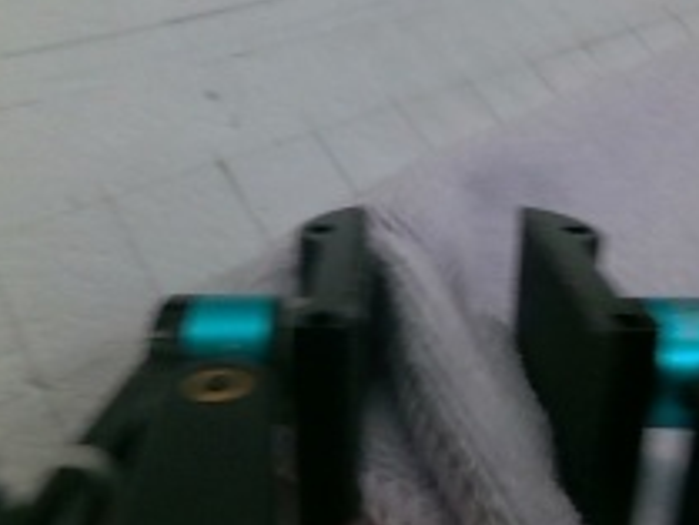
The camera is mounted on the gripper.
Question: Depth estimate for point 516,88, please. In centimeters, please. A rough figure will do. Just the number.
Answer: 16

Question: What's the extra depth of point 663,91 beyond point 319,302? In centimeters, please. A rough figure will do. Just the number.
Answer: 9

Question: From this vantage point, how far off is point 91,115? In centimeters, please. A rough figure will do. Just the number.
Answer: 12

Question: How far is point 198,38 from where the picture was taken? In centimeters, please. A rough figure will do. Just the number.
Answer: 14

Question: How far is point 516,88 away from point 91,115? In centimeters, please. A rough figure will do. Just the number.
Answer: 9

